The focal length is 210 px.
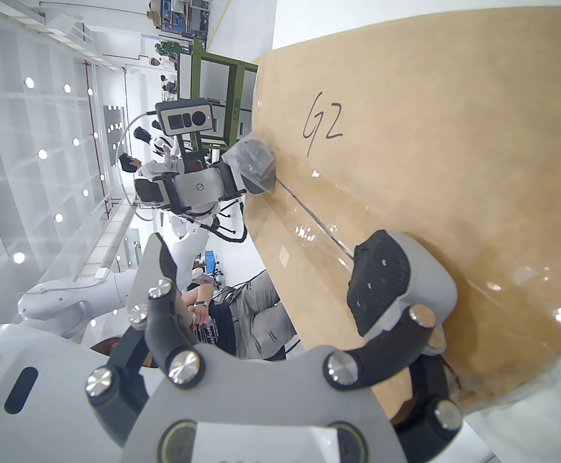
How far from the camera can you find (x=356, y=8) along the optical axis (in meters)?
0.291

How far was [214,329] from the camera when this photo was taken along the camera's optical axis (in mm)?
1028

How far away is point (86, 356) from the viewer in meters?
0.359

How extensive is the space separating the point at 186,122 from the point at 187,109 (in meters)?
0.016

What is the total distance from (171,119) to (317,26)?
0.353 m

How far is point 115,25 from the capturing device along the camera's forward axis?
14.135 ft

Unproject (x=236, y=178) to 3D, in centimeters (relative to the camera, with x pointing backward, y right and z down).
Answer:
(-25.1, -4.3, -5.6)

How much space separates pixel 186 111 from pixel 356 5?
0.310 metres

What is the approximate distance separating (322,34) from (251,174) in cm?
33.4

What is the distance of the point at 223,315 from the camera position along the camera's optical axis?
1056mm

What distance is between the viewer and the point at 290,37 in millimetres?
469

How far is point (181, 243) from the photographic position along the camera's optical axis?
0.401 metres

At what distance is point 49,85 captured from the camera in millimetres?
4498

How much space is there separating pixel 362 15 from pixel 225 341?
1215 millimetres

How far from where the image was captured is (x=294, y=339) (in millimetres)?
969

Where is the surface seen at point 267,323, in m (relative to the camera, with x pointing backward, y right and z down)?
(-0.956, -0.021, 0.449)

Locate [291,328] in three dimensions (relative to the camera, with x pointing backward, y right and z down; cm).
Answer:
(-91.3, 8.6, 45.1)
